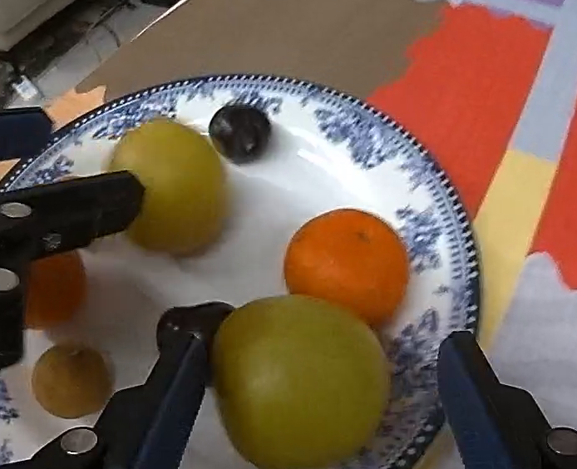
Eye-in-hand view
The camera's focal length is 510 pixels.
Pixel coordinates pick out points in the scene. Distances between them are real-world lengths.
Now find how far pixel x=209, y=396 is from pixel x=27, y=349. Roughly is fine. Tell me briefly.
Looks like 79 millimetres.
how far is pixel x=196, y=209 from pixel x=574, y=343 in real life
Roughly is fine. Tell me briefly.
They're about 139 millimetres apart.
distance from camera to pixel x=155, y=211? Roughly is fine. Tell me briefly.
Somewhere near 166 millimetres.
